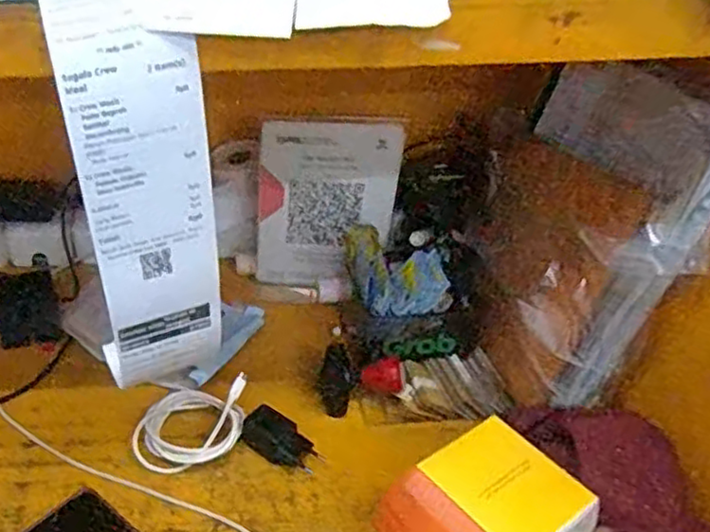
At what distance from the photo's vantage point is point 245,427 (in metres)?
0.607

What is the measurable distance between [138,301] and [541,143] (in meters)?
0.429

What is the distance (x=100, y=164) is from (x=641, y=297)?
43.9cm

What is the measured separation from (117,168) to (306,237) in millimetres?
401

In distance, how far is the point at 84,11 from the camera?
1.155 feet

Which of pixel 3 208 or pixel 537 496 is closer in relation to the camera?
pixel 537 496

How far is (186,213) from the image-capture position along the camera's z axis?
41.8cm

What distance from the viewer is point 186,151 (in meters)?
0.396

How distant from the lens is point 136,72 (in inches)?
14.19

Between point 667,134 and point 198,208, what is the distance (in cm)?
36.8

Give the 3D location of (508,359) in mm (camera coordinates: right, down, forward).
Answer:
(130, 85, 666)

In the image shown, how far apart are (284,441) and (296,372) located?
101mm

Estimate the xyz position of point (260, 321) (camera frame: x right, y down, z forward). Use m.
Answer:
(-0.106, 0.060, 0.740)

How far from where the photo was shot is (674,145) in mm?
580

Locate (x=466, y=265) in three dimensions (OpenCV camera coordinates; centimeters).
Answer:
(10.1, 0.1, 71.8)

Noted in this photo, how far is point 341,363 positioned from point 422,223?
0.210 m

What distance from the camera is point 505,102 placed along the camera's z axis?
0.765 m

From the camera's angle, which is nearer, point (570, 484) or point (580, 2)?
point (580, 2)

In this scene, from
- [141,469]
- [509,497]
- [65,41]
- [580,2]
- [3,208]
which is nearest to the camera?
[65,41]

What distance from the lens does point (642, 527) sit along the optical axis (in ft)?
1.992

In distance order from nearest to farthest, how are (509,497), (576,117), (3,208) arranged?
(509,497) < (576,117) < (3,208)

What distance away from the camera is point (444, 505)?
0.502 m

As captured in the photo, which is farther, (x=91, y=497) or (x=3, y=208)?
(x=3, y=208)
